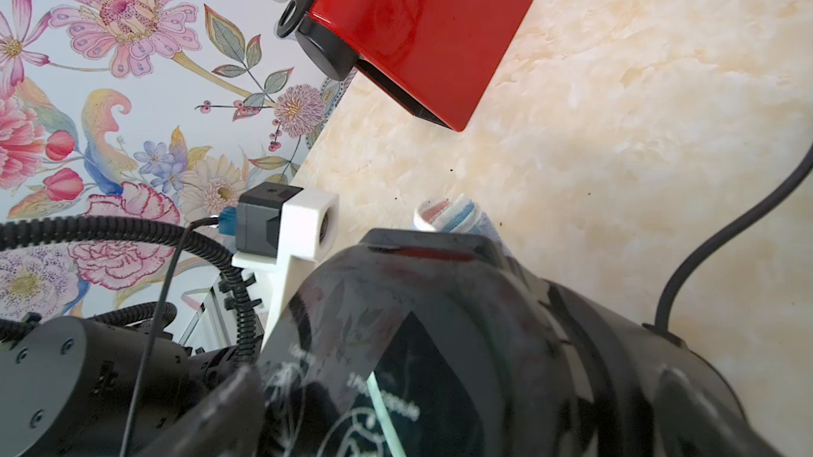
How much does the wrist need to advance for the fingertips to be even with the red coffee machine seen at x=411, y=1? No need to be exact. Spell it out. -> Thirty-five centimetres.
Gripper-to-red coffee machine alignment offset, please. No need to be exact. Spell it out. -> Five centimetres to the left and five centimetres up.
